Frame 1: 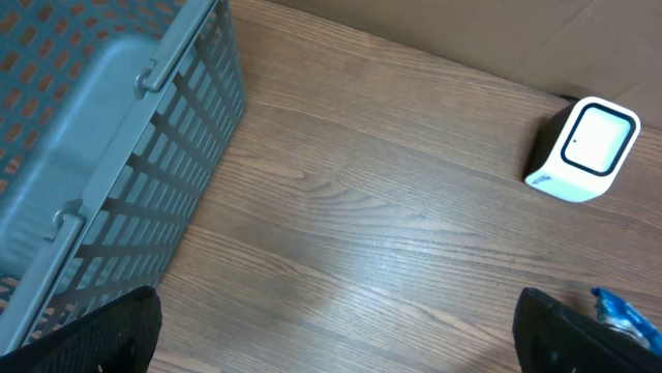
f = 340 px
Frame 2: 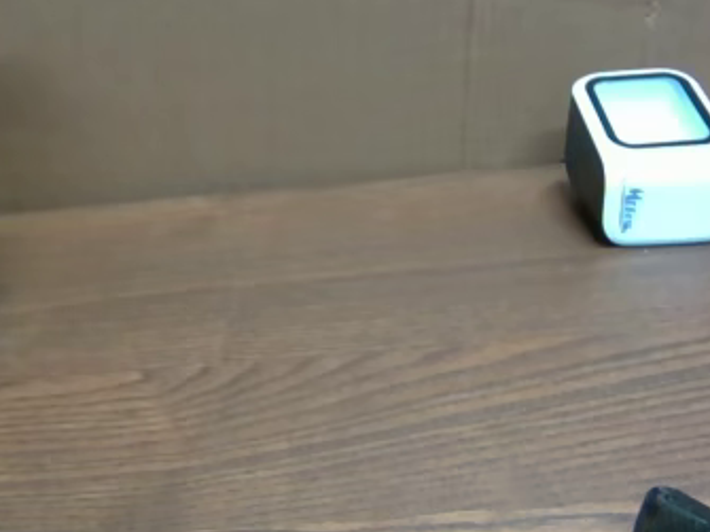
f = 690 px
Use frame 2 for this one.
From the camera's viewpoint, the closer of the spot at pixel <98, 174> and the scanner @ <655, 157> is the scanner @ <655, 157>.
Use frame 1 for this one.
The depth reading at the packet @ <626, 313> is 40.9cm.
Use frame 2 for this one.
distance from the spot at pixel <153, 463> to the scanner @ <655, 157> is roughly 36.9cm
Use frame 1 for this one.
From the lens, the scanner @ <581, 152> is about 43.9cm away.
